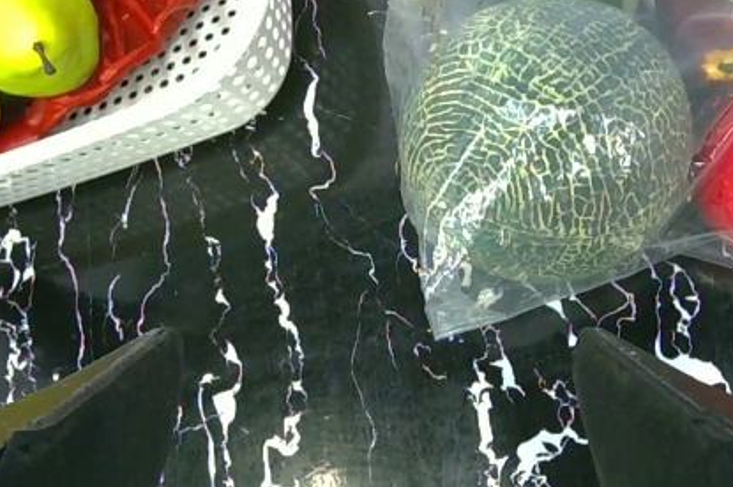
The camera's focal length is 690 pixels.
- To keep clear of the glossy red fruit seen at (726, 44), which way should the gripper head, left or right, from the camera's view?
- left
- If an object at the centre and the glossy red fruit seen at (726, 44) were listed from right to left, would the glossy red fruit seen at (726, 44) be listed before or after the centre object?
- before
